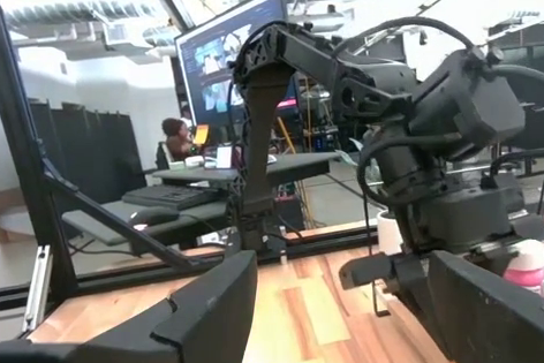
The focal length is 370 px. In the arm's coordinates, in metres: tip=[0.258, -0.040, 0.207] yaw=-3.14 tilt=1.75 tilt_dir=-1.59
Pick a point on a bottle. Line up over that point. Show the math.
Bottle: pixel (526, 271)
Where the gripper would land: below the image
Error right in the image ~ 0.181 m
Error up in the image ~ 0.232 m
Image right, in the arm's axes = (cos(yaw), sin(yaw)) = (cos(-3.14), sin(-3.14)) = (-1.000, -0.002)
Image up, in the arm's axes = (-sin(yaw), cos(yaw)) = (0.002, -1.000)
Move = error right * image right + error up * image up = 0.181 * (-1.000, -0.002) + 0.232 * (0.002, -1.000) = (-0.181, -0.232) m
Target = tip + move = (0.258, -0.040) + (-0.181, -0.232) = (0.077, -0.272) m
Length of the move = sqrt((-0.181)**2 + (-0.232)**2) = 0.294 m
Lined up before moving (within 0.02 m)? 0.294 >= 0.02, so no
